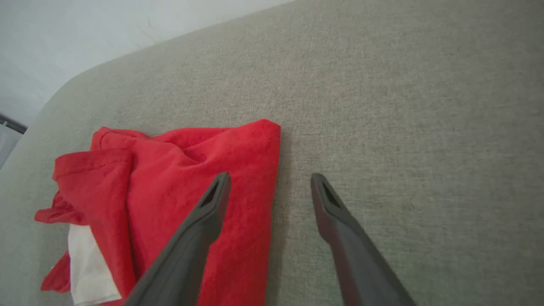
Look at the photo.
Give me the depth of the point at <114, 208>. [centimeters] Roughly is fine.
16 cm

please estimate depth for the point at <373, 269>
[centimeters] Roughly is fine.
6 cm

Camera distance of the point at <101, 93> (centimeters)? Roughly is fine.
35 cm

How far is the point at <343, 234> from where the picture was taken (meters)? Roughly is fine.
0.07 m

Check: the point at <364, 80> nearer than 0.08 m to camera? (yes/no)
no

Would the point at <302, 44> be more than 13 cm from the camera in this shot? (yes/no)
yes

